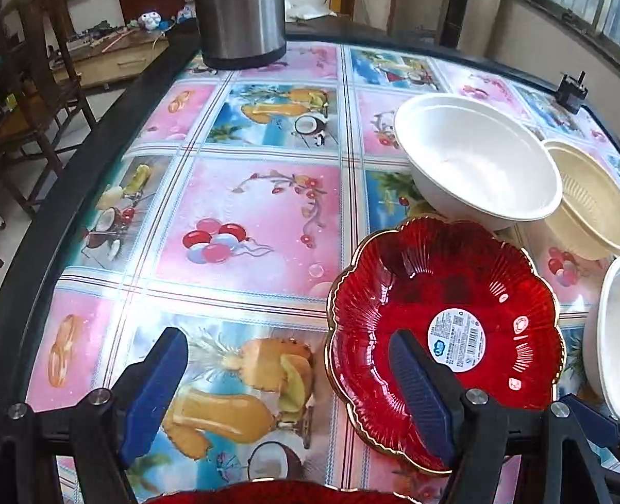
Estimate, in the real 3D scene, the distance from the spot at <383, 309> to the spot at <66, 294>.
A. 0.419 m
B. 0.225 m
B. 0.225 m
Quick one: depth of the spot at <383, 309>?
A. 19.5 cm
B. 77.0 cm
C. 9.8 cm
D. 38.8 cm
A. 19.5 cm
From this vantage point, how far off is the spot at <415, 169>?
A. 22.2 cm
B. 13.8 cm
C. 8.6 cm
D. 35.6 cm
A. 22.2 cm
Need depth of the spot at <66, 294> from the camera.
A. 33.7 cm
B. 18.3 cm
B. 18.3 cm
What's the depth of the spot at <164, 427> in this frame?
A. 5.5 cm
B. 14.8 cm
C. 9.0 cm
B. 14.8 cm
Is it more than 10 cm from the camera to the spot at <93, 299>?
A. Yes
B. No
A. Yes
